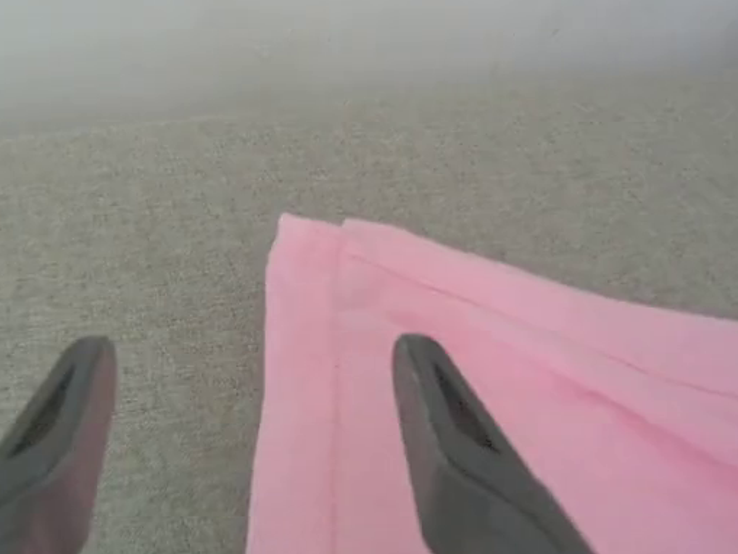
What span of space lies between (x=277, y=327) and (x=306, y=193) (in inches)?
2.30

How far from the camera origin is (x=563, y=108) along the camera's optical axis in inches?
12.58

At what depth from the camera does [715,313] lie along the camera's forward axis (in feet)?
0.849

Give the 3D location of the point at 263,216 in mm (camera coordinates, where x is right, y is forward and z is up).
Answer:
(-37, 243, 20)

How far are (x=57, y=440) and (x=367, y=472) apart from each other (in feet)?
0.404

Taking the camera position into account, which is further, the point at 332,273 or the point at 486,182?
the point at 486,182

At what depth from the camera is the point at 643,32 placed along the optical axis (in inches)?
17.17

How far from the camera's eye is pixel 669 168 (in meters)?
0.305

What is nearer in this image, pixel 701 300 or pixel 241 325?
pixel 241 325

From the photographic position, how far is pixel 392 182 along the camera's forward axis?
0.265m

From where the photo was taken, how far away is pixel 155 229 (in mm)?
229

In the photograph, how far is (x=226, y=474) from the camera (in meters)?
0.186

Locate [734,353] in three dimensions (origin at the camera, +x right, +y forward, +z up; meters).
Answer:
(0.107, 0.225, -0.023)

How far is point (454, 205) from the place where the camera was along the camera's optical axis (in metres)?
0.264

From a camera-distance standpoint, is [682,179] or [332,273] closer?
[332,273]

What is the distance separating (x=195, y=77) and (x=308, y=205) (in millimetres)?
152

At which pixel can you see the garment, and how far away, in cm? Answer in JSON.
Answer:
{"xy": [732, 506], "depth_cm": 20.0}
